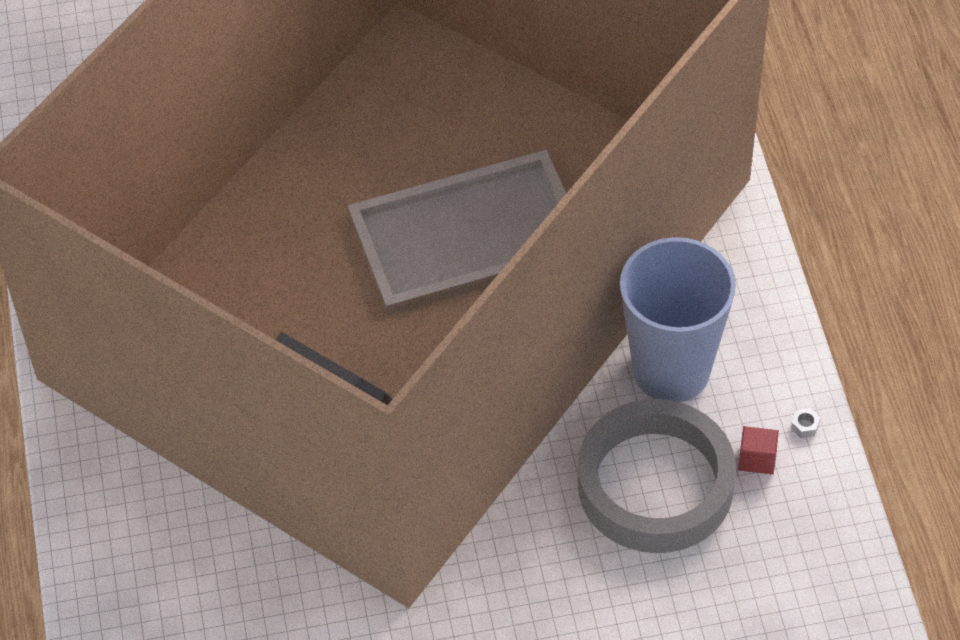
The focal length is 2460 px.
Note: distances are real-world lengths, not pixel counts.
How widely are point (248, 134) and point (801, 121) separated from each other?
40.36 inches

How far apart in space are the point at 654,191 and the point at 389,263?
0.21 metres

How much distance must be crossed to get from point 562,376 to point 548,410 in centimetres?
2.5

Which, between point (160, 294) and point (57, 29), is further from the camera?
point (57, 29)

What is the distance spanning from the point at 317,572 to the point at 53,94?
1.093 ft

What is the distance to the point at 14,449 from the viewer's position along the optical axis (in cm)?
236.7

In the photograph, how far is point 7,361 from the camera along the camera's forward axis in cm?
242.6

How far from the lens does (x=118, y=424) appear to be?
157.3 centimetres

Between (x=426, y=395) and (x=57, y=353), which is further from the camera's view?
(x=57, y=353)

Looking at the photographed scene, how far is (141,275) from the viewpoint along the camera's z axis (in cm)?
138.5

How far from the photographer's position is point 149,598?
4.953 feet

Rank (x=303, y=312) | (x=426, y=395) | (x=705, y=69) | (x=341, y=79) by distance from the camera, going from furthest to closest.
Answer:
(x=341, y=79), (x=303, y=312), (x=705, y=69), (x=426, y=395)

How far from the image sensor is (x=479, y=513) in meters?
1.53

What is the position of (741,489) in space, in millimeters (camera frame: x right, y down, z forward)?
(164, 107, 1544)

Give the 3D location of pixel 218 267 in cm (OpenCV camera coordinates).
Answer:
(-17.6, -3.5, 164.8)

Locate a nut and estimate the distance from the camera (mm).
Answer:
[805, 416], 1569 mm

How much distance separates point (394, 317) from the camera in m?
1.62

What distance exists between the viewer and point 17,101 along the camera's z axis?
173.9 centimetres
